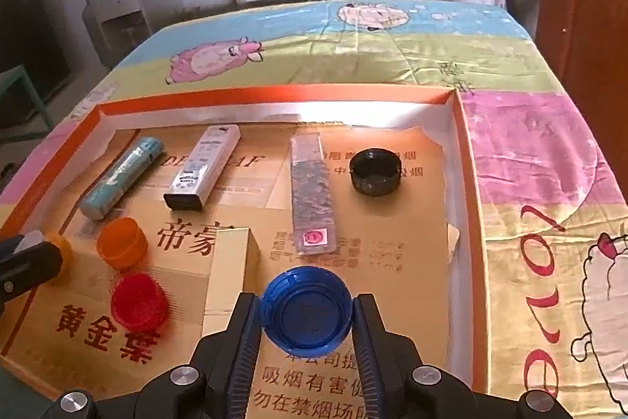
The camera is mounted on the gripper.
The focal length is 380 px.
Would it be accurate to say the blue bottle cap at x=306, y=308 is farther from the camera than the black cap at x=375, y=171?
no
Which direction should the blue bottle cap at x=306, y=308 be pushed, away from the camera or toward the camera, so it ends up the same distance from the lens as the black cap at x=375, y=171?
away from the camera
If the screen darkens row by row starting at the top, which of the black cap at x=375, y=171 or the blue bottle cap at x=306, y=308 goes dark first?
the black cap
